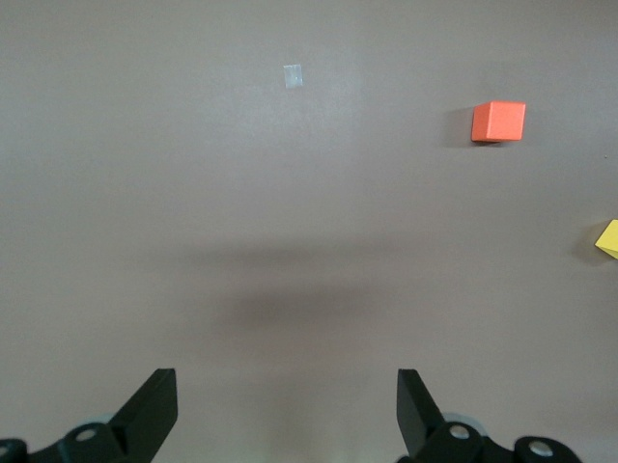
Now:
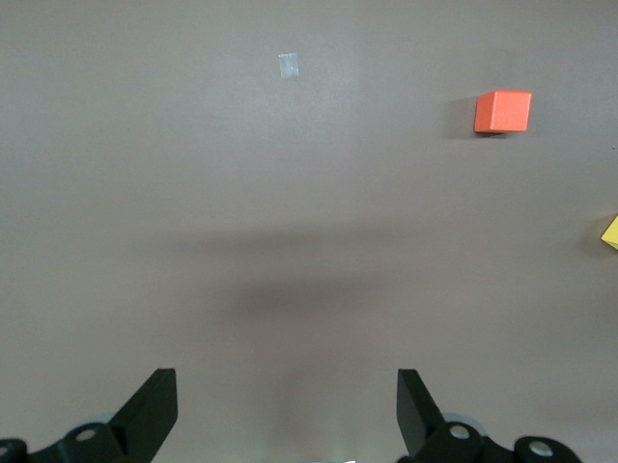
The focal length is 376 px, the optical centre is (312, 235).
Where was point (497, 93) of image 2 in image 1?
[493, 103]
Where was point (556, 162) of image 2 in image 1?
[551, 170]
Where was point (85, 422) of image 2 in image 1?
on the gripper
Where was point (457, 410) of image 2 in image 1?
[457, 410]
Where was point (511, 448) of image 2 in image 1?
on the gripper
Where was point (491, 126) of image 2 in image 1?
[488, 136]
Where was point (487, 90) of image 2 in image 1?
[483, 100]
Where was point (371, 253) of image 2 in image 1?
[371, 257]
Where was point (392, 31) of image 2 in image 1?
[392, 44]
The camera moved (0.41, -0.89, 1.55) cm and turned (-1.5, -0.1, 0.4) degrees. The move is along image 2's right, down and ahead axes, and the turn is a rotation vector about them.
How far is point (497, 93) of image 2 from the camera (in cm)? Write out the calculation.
In image 1: (493, 103)
Lens distortion: small
With the camera's turn undone = (493, 103) rotated by (1.5, 0.1, -0.4) degrees = (495, 90)
Parallax in y = 90 - 93 = -3 px, too small to triangulate
Depth by eye ~ 47.3 cm
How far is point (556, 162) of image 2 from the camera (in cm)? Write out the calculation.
In image 1: (551, 170)
Lens distortion: small
With the camera's turn undone = (551, 170) rotated by (1.5, 0.1, -0.4) degrees = (553, 158)
Parallax in y = 158 - 162 = -4 px, too small to triangulate
Depth by eye ~ 54.5 cm
